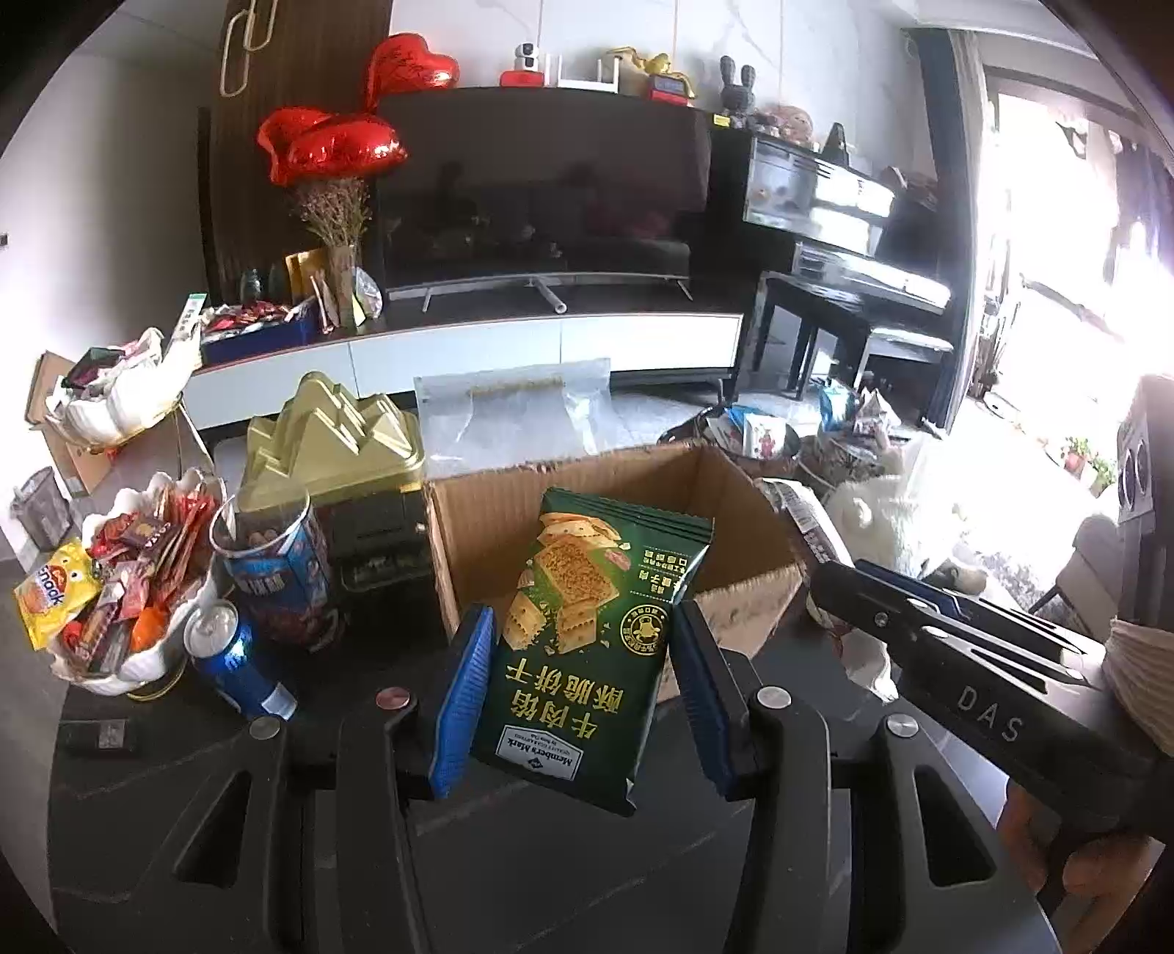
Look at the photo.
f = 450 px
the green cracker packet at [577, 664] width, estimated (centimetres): 4.4
